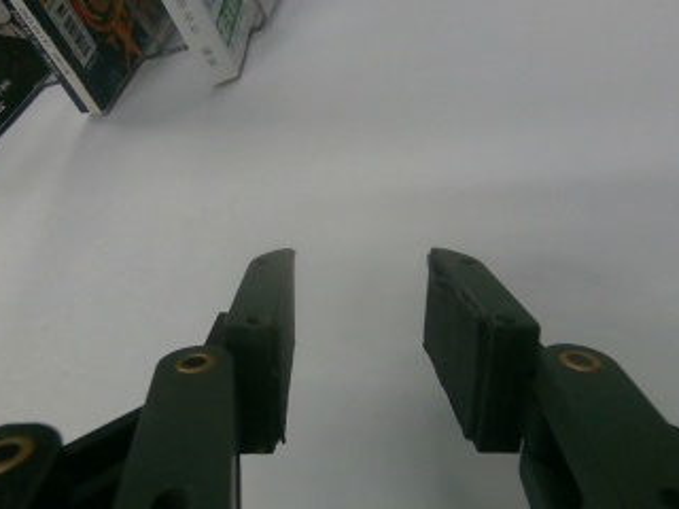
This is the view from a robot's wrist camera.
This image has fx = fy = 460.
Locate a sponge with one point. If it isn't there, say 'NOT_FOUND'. NOT_FOUND
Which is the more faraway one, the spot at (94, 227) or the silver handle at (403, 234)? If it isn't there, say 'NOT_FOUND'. NOT_FOUND
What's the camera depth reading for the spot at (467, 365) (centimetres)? 7.9 cm
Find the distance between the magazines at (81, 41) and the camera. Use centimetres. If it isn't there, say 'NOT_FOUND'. 25.2 cm
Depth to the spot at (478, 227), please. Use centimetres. 15.0 cm
